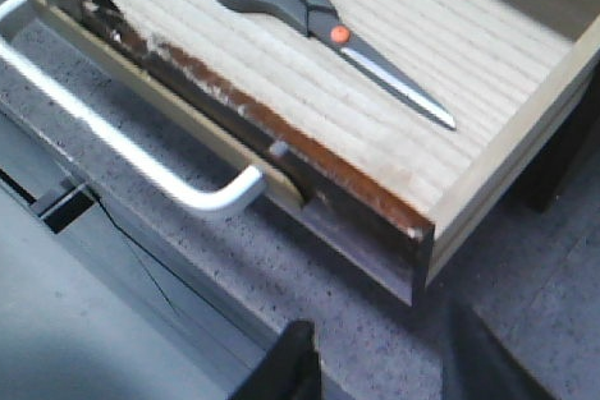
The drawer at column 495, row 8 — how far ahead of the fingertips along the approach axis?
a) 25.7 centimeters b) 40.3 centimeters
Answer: a
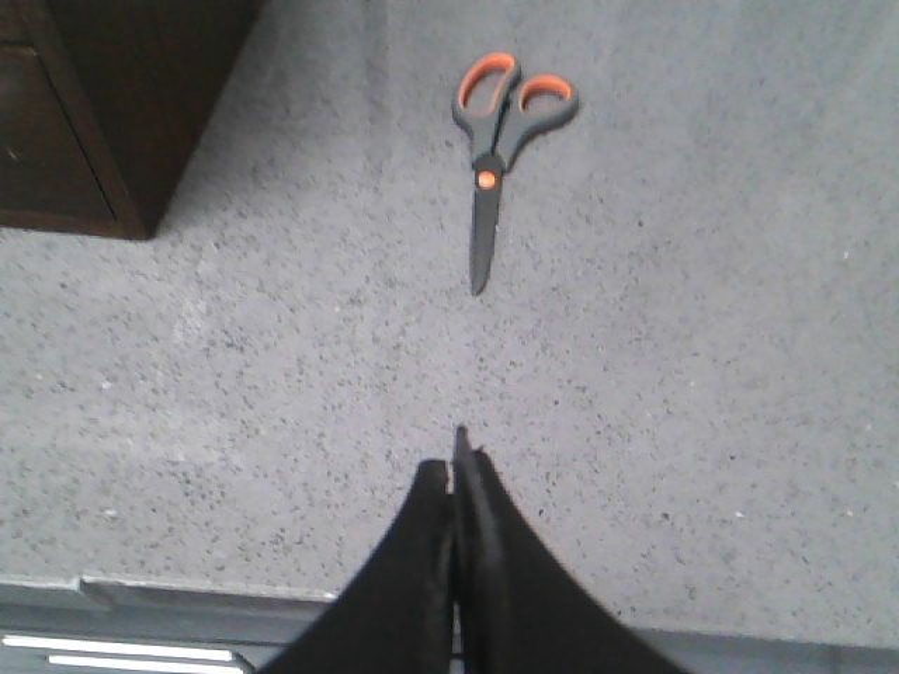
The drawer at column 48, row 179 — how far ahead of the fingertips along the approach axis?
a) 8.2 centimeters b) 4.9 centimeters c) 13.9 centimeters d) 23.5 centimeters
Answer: d
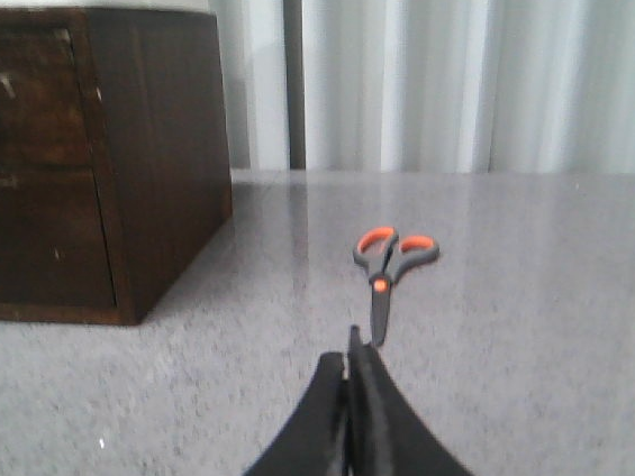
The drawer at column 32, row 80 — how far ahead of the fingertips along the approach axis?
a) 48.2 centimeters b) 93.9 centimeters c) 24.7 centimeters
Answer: c
